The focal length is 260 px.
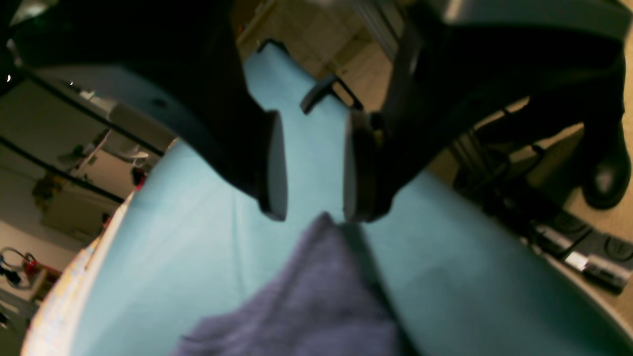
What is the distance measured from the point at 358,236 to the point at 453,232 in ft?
0.194

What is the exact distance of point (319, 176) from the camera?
9.63 inches

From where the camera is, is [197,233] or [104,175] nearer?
[197,233]

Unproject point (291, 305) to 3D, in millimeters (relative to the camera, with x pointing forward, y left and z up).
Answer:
(179, 16, -86)

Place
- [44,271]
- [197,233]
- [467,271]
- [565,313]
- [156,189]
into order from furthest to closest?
1. [44,271]
2. [156,189]
3. [197,233]
4. [467,271]
5. [565,313]

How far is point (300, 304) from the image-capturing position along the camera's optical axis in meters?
0.173

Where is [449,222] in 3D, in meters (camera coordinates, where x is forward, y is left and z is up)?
(0.153, -0.078, -0.025)

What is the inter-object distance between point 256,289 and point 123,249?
0.505 metres

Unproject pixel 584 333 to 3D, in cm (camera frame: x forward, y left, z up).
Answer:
(9.7, -10.4, -5.9)

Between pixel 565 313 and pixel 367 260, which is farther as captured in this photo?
pixel 367 260

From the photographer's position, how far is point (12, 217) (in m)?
2.609

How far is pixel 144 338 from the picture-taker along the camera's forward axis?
0.307 metres

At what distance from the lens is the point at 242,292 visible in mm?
229

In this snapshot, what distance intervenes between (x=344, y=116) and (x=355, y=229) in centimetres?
13.4

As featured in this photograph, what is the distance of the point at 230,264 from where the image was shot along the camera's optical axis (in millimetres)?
267

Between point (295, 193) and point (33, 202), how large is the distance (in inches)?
159.36

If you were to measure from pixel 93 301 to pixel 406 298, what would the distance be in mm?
647

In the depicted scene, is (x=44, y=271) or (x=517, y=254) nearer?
(x=517, y=254)

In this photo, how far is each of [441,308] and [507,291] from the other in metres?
0.030

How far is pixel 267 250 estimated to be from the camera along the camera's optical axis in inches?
9.36

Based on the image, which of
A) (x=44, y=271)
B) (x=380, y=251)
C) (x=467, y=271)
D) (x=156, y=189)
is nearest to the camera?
(x=467, y=271)

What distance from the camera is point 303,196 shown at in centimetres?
24.4

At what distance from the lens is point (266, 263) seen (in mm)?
228
